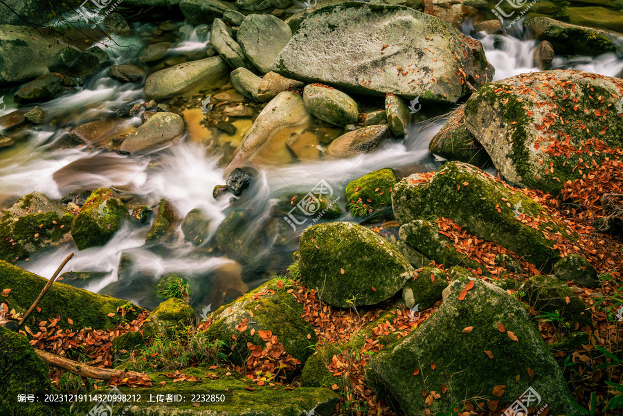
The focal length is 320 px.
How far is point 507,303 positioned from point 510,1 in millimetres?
13315

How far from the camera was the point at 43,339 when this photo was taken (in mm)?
3756

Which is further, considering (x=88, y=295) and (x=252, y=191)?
(x=252, y=191)

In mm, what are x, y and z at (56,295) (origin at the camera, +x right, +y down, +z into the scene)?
(-3255, 1122, 4125)

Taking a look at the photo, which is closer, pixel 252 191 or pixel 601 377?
pixel 601 377

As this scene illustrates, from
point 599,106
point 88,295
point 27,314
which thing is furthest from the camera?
point 599,106

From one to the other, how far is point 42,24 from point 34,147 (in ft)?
23.3

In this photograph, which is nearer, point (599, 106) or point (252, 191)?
point (599, 106)

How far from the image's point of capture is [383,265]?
4465mm

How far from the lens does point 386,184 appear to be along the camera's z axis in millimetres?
6910

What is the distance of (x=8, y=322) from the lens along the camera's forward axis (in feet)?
11.0

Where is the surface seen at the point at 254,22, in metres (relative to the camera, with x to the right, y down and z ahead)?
(-2.01, -6.52, 11.36)

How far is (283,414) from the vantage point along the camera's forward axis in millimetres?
2500

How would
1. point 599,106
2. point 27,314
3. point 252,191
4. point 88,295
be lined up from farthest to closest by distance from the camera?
1. point 252,191
2. point 599,106
3. point 88,295
4. point 27,314

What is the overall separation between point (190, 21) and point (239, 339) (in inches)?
572

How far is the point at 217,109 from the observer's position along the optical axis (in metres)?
10.9

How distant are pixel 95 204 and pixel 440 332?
778cm

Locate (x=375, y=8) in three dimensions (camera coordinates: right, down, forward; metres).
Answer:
(1.83, -5.69, 9.23)

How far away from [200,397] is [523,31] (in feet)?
44.9

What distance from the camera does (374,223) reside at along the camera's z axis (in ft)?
21.7

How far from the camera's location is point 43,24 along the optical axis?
13.7 meters

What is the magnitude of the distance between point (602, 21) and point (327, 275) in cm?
1317

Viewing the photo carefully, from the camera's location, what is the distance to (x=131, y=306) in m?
4.84
